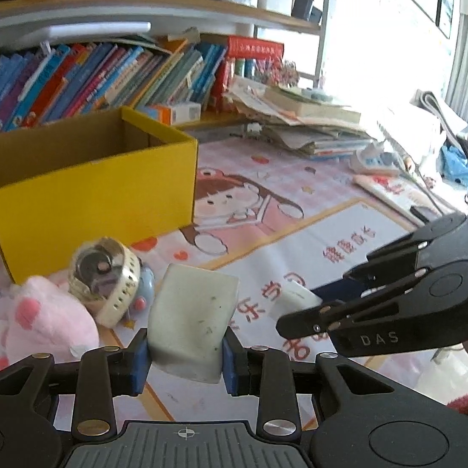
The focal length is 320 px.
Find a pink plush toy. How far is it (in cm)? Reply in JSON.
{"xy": [47, 322], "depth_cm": 19.1}
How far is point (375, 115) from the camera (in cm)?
126.7
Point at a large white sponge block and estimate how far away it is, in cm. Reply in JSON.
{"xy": [191, 321], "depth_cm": 13.9}
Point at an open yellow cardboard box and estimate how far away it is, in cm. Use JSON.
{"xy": [89, 198], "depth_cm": 31.0}
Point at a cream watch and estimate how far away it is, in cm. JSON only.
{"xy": [112, 286], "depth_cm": 26.2}
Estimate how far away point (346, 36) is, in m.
1.11
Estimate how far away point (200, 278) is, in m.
0.16
